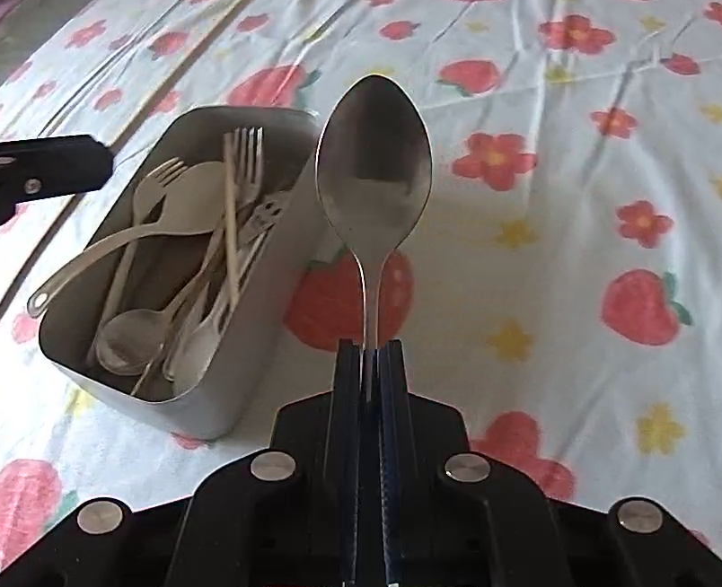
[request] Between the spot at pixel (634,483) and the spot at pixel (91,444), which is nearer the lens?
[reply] The spot at pixel (634,483).
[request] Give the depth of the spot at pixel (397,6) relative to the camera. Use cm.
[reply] Roughly 50.0 centimetres.
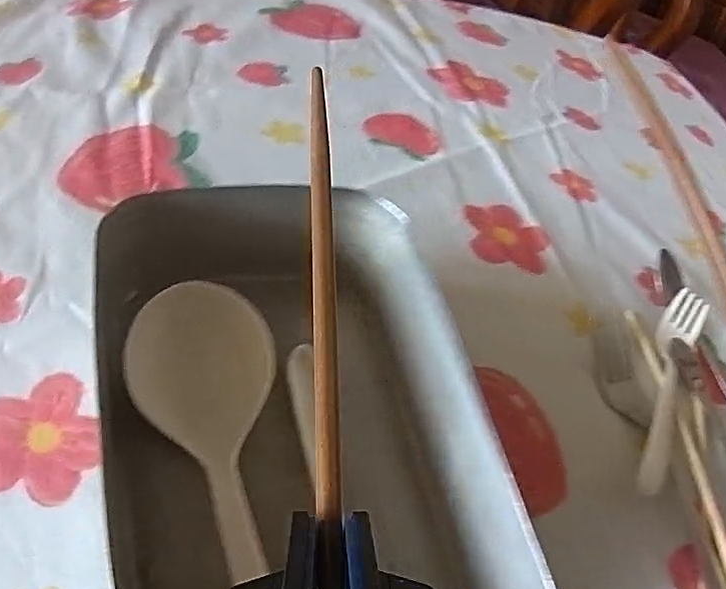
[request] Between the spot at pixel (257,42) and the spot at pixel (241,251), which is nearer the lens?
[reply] The spot at pixel (241,251).
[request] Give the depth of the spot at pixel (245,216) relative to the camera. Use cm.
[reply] Roughly 24.5 centimetres.
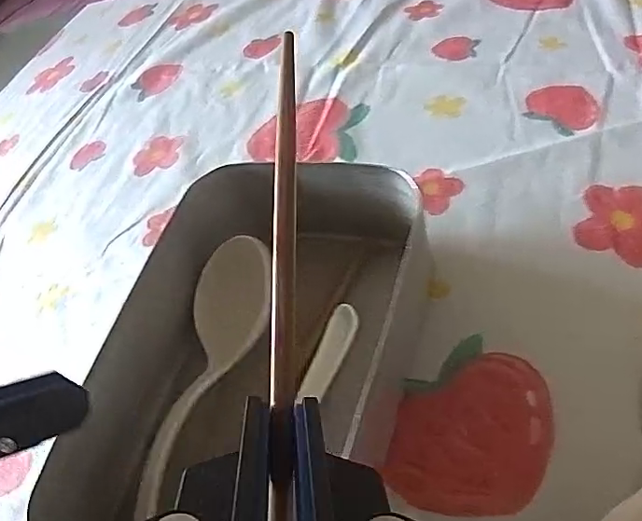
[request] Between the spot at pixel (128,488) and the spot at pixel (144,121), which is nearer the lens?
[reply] The spot at pixel (128,488).
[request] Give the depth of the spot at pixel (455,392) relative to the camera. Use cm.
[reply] Roughly 24.1 centimetres.
